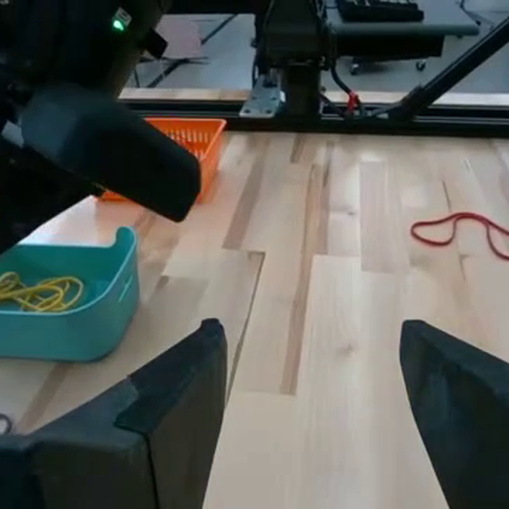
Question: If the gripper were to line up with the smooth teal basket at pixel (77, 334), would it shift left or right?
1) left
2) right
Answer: 1

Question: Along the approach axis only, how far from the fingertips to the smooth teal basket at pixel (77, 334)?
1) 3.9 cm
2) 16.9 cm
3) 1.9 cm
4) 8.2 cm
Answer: 2

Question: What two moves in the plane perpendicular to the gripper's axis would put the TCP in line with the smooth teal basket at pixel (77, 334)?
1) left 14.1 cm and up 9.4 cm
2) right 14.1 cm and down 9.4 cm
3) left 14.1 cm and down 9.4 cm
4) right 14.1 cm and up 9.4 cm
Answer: 3

